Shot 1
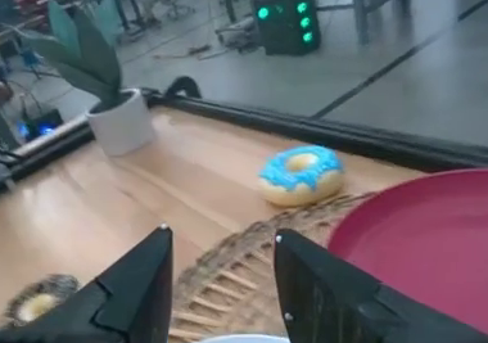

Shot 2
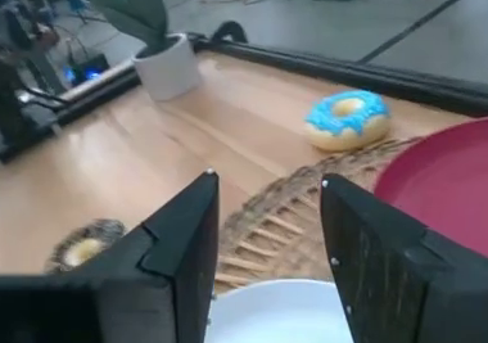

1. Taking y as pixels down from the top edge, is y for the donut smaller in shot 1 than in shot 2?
No.
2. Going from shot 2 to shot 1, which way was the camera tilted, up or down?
Up.
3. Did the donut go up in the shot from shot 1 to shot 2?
Yes.
